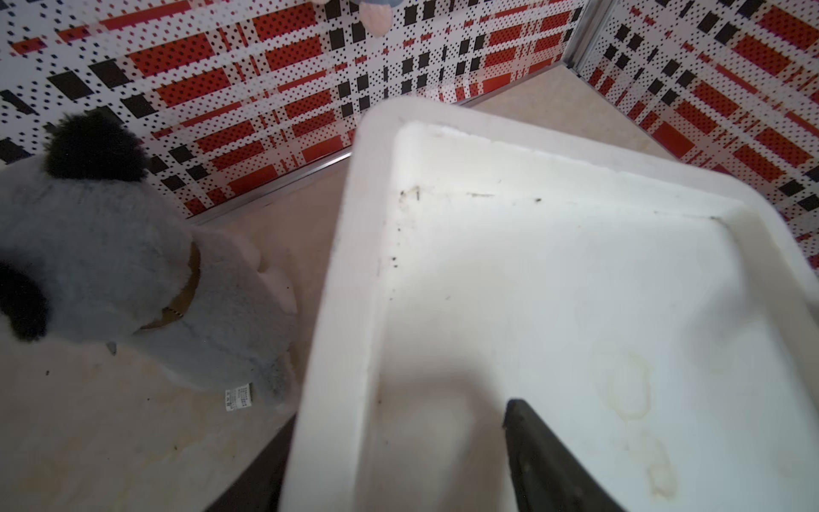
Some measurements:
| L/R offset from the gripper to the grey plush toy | left: 18.4 cm |
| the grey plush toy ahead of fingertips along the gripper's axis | 8.9 cm |
